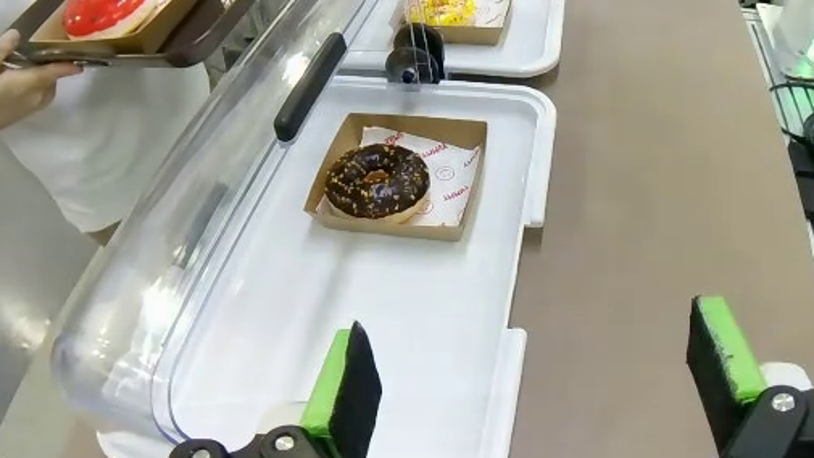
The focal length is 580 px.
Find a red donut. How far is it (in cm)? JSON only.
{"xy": [115, 0], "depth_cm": 40.9}
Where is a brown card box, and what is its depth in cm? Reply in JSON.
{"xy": [458, 133], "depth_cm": 56.1}
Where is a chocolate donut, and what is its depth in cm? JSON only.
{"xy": [376, 181], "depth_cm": 51.1}
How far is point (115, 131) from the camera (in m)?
0.596
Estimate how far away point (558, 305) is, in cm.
44.7
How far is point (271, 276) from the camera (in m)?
0.469
